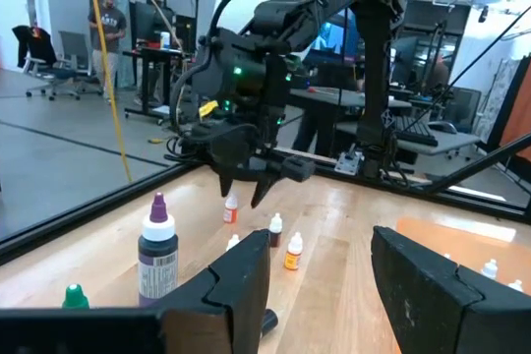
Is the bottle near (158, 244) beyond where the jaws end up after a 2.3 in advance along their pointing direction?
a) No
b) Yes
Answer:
b) Yes
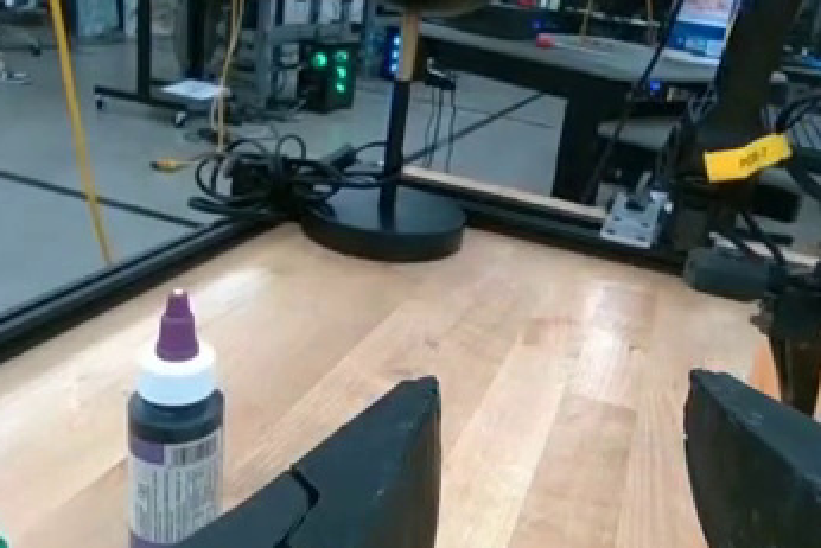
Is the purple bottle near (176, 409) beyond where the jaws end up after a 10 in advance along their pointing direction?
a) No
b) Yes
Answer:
a) No
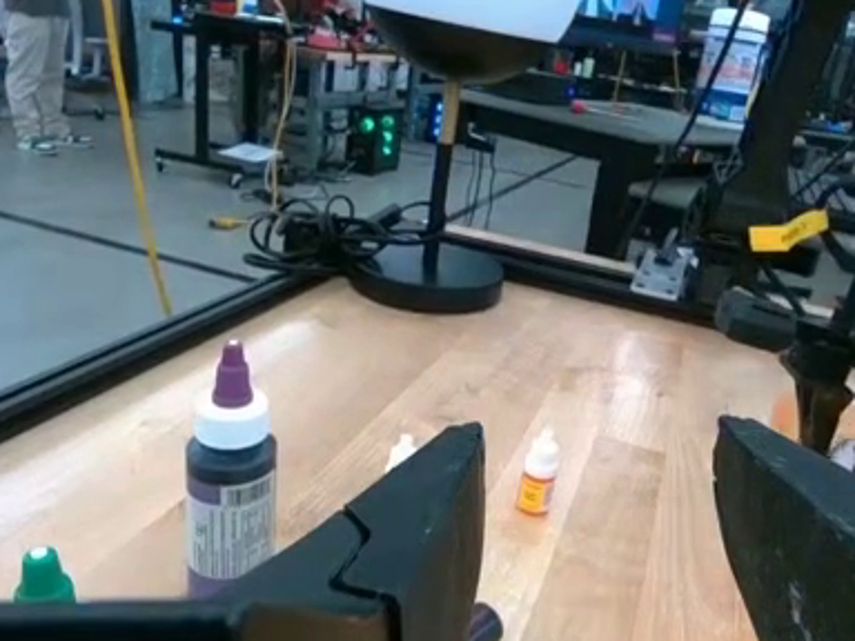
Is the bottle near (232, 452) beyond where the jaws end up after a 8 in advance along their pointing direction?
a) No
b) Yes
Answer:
a) No
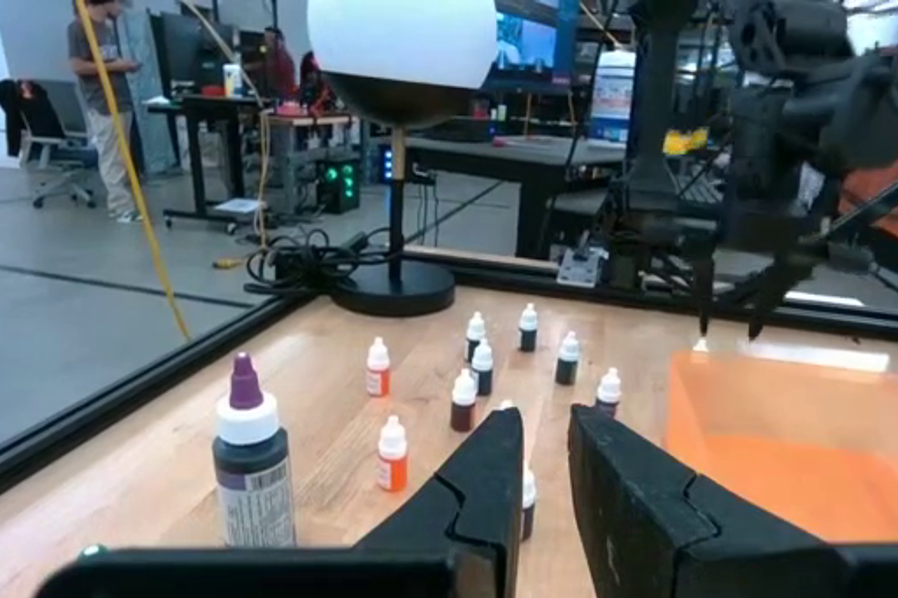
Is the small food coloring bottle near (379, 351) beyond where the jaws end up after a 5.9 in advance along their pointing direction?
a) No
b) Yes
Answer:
b) Yes
